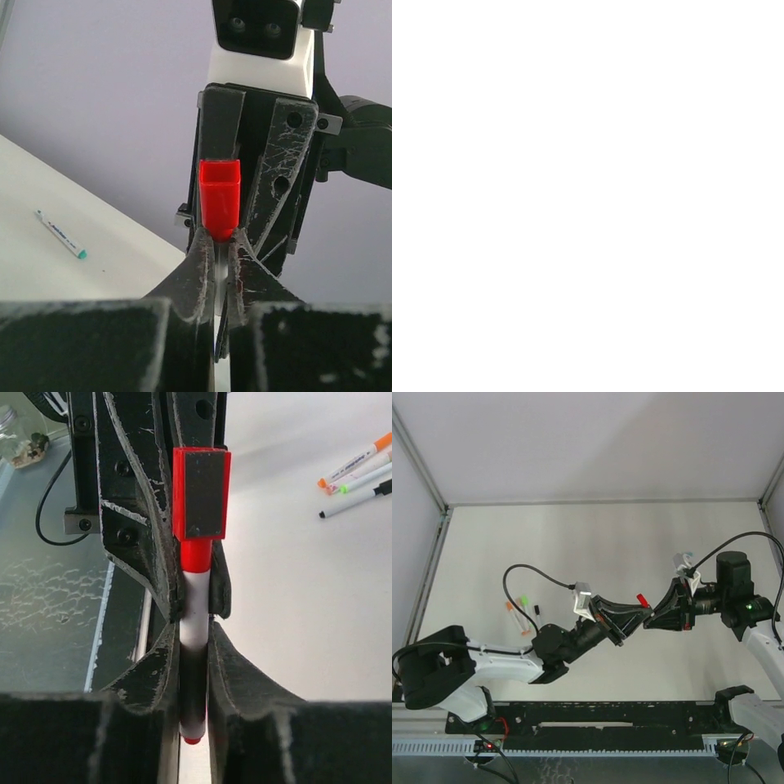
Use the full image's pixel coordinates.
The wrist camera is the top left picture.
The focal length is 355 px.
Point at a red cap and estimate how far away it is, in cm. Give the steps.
Location: (219, 198)
Opposite edges: (200, 201), (240, 201)
Size in pixels = 240 - 200 = 40 px
Actual size ≈ 1.3 cm
Distance from the camera = focal length * actual size / size in pixels = 355 * 1.3 / 40 = 11.5 cm
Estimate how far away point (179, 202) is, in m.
0.711
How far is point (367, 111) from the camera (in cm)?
25.7
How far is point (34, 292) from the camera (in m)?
0.422
